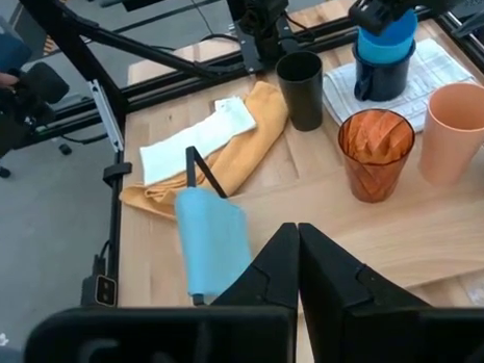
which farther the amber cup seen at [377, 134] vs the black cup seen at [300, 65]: the black cup
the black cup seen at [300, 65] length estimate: 13.6 centimeters
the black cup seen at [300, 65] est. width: 6.7 centimeters
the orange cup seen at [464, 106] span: 13.5 centimeters
